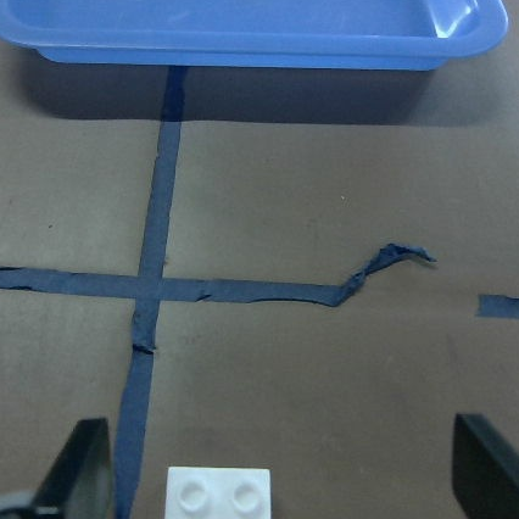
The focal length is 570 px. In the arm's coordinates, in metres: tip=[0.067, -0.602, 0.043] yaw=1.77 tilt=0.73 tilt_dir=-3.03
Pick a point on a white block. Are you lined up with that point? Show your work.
White block: pixel (200, 494)
Going straight down, the gripper lands at: (263, 466)
Gap right in the picture: about -0.021 m
Gap up in the picture: about -0.012 m
Picture right, in the arm's axes = (cos(yaw), sin(yaw)) = (cos(1.77), sin(1.77)) = (-0.198, 0.980)
Picture up, in the arm's axes = (-sin(yaw), cos(yaw)) = (-0.980, -0.198)
Move = gap right * picture right + gap up * picture up = -0.021 * (-0.198, 0.980) + (-0.012) * (-0.980, -0.198) = (0.016, -0.018) m
Goal = tip + move = (0.067, -0.602) + (0.016, -0.018) = (0.083, -0.620) m
Distance to move = sqrt(0.016^2 + (-0.018)^2) = 0.024 m
Lined up (within 0.02 m)? 0.024 >= 0.02, so no
